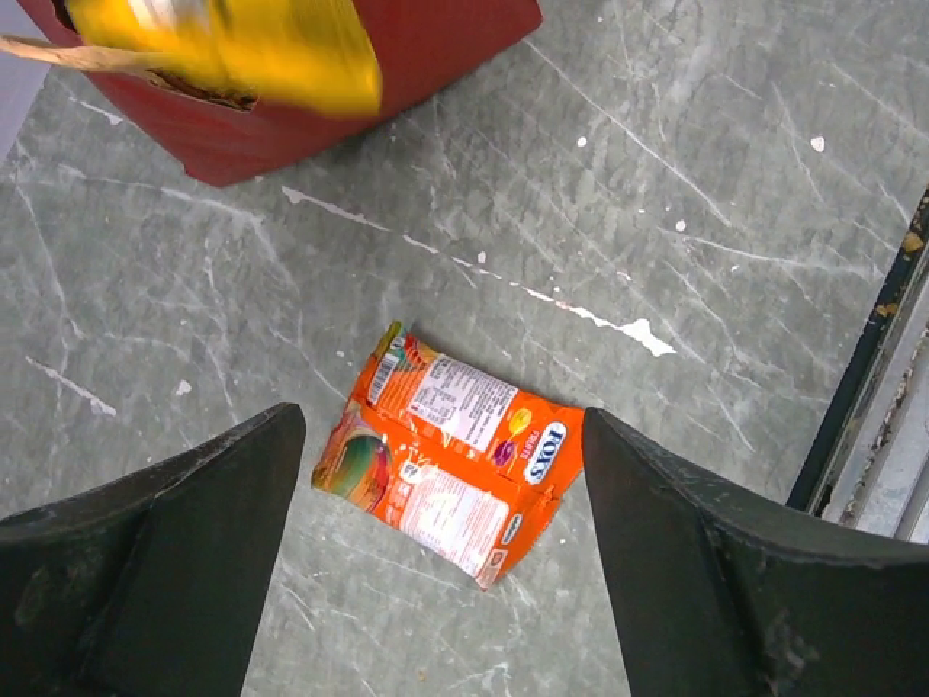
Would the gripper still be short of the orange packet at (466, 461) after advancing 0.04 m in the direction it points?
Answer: Yes
